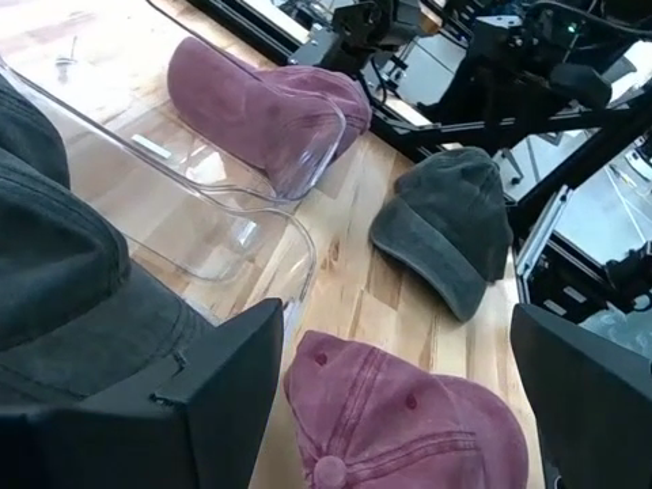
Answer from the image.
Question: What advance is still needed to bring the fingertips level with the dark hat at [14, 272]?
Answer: Approximately 6.5 centimeters

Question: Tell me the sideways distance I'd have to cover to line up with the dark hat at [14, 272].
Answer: Left by 15.4 centimeters

